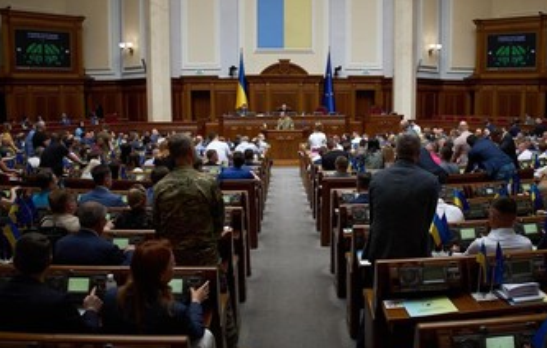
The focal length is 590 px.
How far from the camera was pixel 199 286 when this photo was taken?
12.1 ft

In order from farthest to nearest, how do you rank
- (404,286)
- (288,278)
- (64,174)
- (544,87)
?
(544,87) → (64,174) → (288,278) → (404,286)

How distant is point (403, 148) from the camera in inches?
160

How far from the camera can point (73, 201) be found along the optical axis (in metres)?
4.84

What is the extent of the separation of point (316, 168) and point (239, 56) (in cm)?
1107

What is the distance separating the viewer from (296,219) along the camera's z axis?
9.56m

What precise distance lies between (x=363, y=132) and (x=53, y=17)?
1105 centimetres

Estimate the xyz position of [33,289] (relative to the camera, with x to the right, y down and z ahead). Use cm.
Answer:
(-115, 56, 302)

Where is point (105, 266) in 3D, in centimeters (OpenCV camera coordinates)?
(-106, 59, 392)

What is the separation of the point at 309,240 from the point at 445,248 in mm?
3745

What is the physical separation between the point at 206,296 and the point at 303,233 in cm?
528

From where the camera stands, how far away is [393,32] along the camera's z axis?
20.1m

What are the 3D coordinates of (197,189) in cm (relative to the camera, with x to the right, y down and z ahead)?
(-50, 10, 403)

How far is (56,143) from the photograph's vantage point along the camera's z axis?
9.23 m

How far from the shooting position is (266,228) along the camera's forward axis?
29.3 feet

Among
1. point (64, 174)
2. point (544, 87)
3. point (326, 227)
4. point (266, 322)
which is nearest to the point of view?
point (266, 322)

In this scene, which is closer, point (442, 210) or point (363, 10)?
point (442, 210)

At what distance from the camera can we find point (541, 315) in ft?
9.24

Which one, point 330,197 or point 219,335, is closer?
point 219,335

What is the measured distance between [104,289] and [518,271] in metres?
2.59

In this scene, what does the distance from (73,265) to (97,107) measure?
17678mm

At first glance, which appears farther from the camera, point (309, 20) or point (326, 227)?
point (309, 20)

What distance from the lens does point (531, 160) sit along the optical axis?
10.5 meters
